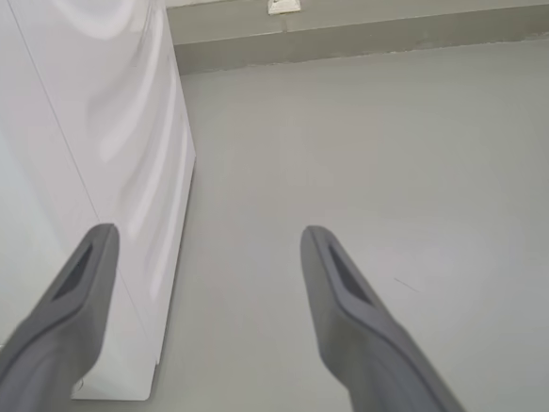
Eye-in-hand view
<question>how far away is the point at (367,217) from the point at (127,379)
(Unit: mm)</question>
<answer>About 380 millimetres apart.</answer>
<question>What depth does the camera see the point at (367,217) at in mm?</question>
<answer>About 654 millimetres from the camera.</answer>
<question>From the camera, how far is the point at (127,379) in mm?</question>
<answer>Its depth is about 421 millimetres.</answer>
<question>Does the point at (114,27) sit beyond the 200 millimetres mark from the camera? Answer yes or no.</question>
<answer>yes</answer>
